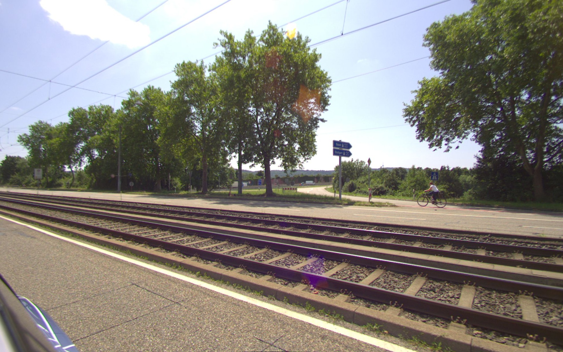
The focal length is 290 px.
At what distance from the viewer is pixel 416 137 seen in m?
27.7

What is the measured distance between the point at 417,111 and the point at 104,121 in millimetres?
64057

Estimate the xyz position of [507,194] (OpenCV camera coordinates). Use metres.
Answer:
(19.20, 1.58, 24.38)

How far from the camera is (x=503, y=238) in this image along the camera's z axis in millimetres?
7381

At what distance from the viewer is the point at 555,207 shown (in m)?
20.1

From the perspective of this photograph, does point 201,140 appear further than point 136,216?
Yes

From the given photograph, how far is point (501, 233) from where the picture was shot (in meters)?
8.66

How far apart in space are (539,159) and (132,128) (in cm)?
5221

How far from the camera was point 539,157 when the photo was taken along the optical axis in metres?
23.8

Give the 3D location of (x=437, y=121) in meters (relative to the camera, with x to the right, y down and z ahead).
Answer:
(13.13, -4.26, 23.89)

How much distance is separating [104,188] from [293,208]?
60872 millimetres

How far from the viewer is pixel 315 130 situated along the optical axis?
2804 cm

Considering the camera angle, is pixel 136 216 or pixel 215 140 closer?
pixel 136 216

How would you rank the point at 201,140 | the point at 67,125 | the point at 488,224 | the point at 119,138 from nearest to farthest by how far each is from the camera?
the point at 488,224, the point at 201,140, the point at 119,138, the point at 67,125

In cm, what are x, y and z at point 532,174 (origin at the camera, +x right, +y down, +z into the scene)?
(2062, -4, 2365)

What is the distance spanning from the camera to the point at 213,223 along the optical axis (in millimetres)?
12128

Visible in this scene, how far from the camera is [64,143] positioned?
2442 inches

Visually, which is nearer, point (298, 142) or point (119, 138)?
point (298, 142)

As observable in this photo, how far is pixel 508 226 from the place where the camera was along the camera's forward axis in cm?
1068

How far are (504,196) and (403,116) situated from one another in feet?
34.7

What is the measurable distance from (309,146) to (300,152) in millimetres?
1614

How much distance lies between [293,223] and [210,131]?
27802mm

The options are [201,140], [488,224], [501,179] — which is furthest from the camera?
[201,140]
